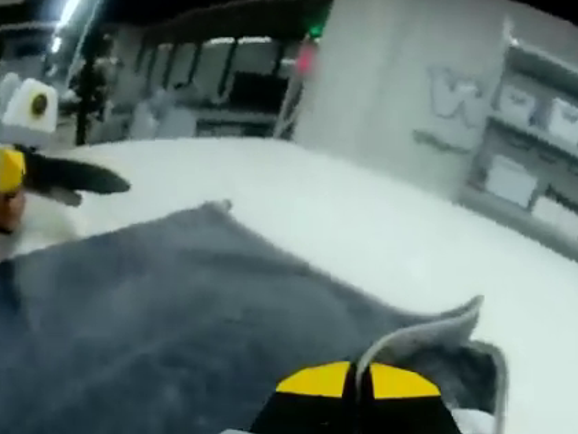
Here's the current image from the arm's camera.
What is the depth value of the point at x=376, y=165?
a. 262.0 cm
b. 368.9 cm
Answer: a
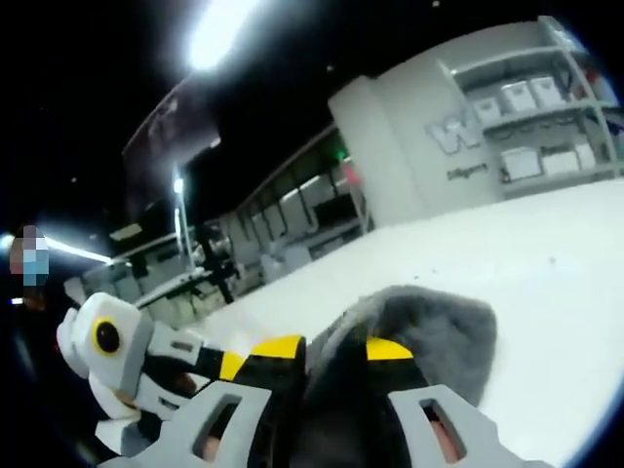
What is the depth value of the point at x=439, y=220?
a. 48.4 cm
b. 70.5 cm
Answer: b
